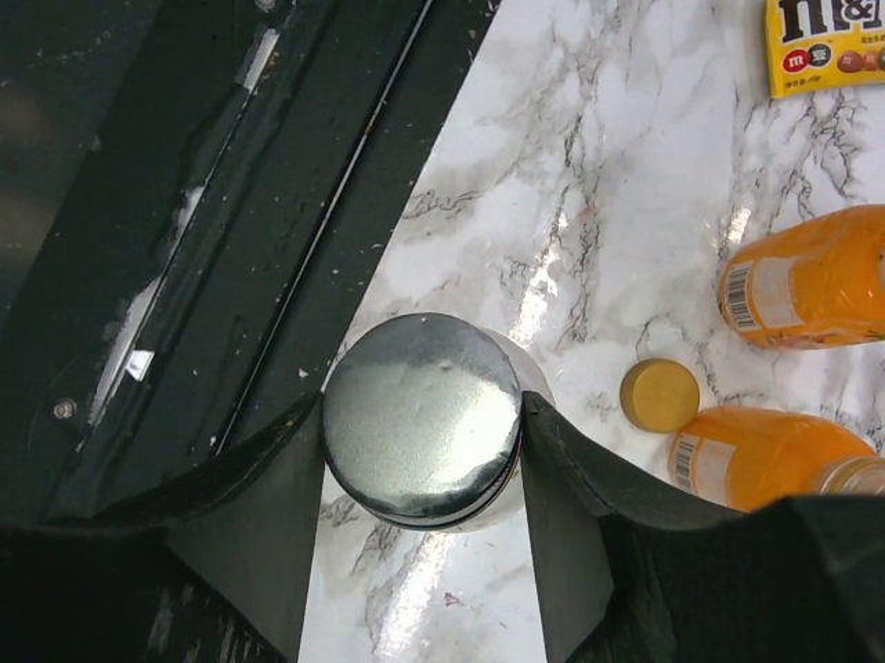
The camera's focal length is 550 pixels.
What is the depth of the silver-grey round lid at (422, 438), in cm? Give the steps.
Physical size: about 5.2 cm
Opposite edges: (422, 314), (422, 525)
Size in the image = 525 - 314 = 211 px
Distance from the camera = focal length * physical size / size in the image = 550 * 5.2 / 211 = 13.6 cm
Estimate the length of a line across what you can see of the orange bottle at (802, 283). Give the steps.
Physical size: about 6.0 cm
Opposite edges: (802, 224), (802, 347)
Size in the image = 347 - 224 = 123 px
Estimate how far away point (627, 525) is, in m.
0.061
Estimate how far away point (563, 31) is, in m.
0.303
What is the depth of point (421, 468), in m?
0.128
